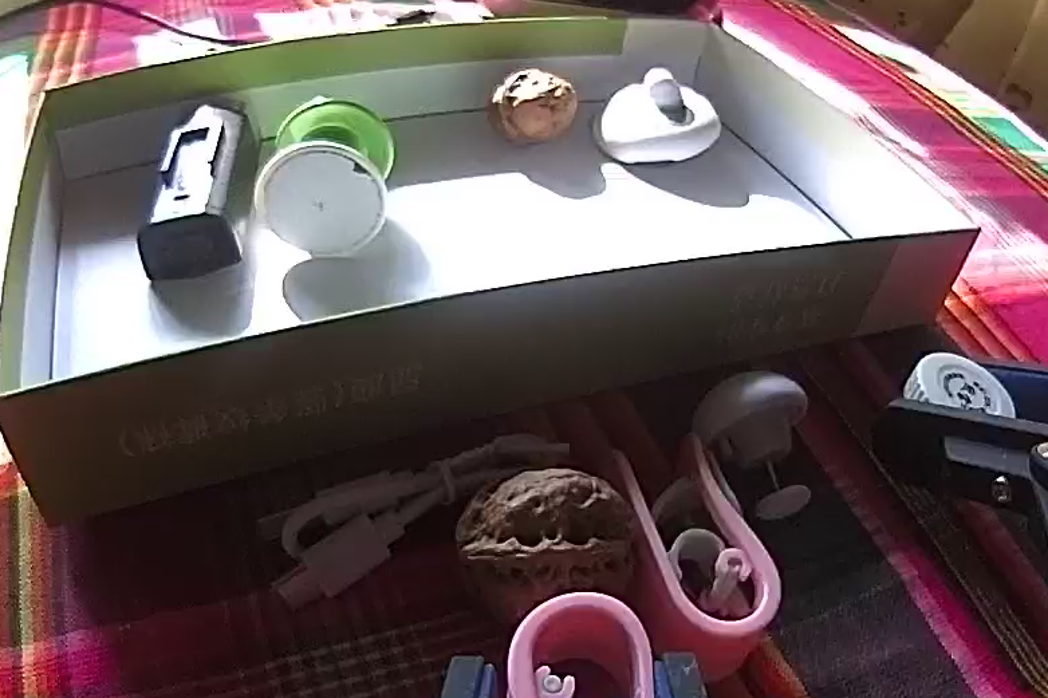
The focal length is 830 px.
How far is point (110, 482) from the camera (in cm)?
13.9
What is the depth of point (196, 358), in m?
0.13
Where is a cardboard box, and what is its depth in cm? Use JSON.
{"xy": [371, 359], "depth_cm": 14.8}
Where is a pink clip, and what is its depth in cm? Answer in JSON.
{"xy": [580, 624], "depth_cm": 12.1}
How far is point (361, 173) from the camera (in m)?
0.19
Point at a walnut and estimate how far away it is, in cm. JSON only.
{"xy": [543, 533], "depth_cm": 13.3}
